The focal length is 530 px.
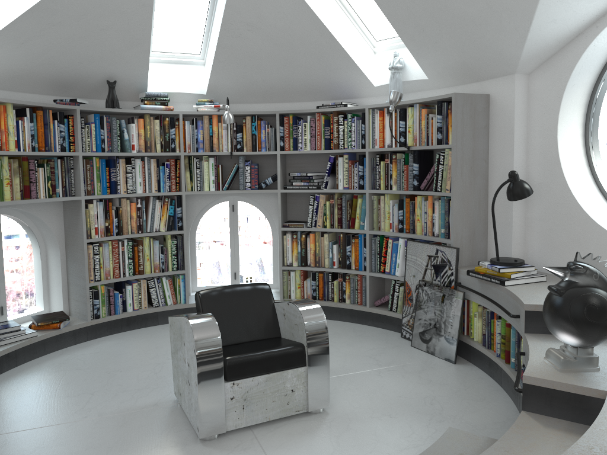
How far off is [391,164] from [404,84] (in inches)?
29.5

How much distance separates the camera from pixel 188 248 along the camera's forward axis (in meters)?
5.49

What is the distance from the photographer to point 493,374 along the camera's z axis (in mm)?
3674

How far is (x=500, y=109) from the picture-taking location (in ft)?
13.4

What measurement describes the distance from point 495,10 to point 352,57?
1553 mm

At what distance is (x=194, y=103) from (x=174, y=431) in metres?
3.38

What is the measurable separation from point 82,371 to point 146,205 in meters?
1.71

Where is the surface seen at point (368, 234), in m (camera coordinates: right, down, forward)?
(0.60, 0.21, 4.88)

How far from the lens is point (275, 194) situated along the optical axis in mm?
5551

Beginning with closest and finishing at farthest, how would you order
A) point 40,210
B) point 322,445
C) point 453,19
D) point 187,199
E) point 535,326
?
point 322,445
point 535,326
point 453,19
point 40,210
point 187,199

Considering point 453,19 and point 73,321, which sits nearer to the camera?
point 453,19

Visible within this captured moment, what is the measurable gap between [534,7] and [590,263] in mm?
1617

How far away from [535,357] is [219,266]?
28.3 meters

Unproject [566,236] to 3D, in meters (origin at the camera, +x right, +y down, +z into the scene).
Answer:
(1.85, 0.18, 3.70)

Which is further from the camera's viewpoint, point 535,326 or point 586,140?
point 586,140

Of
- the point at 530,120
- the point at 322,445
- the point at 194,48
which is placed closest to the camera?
the point at 322,445

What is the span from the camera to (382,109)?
490 cm

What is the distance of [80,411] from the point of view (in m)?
3.30

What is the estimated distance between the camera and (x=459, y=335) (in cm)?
397

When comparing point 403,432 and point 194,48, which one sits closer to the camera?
point 403,432

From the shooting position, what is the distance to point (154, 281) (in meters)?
5.08

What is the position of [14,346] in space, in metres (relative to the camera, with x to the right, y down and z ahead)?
(-2.22, 1.04, 4.04)

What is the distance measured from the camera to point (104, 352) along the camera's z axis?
436cm
